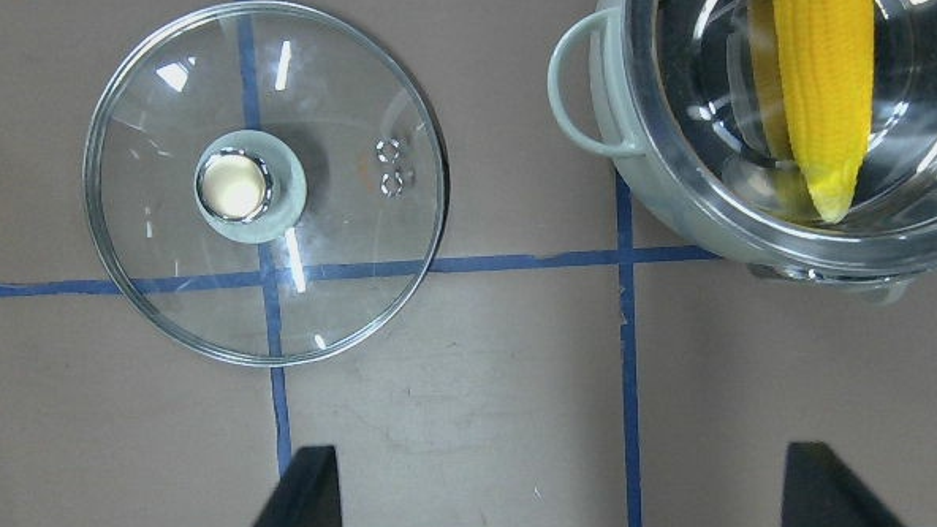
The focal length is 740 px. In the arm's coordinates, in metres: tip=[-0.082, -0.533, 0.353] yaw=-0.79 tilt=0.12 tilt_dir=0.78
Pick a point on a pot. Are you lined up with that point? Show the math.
Pot: pixel (654, 141)
Where the gripper would land: (536, 298)
Gap right in the image ≈ 0.055 m
Gap up in the image ≈ 0.088 m
Image right, in the arm's axes = (cos(yaw), sin(yaw)) = (cos(-0.79), sin(-0.79)) = (0.704, -0.710)
Image up, in the arm's axes = (-sin(yaw), cos(yaw)) = (0.710, 0.704)
Move = gap right × image right + gap up × image up = 0.055 × (0.704, -0.710) + 0.088 × (0.710, 0.704) = (0.101, 0.023) m
Goal = tip + move = (-0.082, -0.533) + (0.101, 0.023) = (0.019, -0.510) m
Length of the move = √(0.101² + 0.023²) = 0.104 m
Lined up (within 0.02 m)? 0.104 ≥ 0.02, so no
